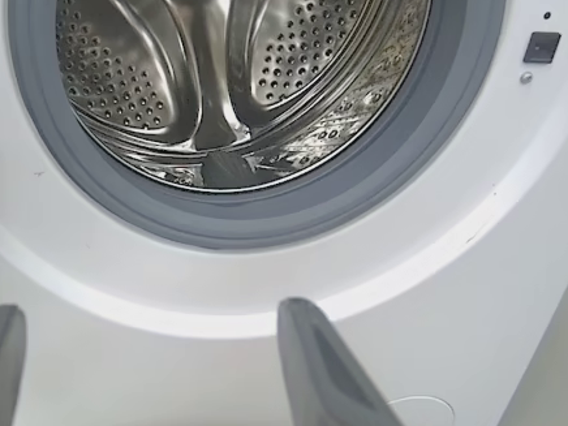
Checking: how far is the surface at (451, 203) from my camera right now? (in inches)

21.9 inches

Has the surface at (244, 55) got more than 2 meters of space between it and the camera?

no

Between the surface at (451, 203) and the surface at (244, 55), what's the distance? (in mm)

397 millimeters

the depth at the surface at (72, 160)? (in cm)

45.9 centimeters

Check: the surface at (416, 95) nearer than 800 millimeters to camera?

yes

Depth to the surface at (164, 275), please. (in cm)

52.3 centimeters

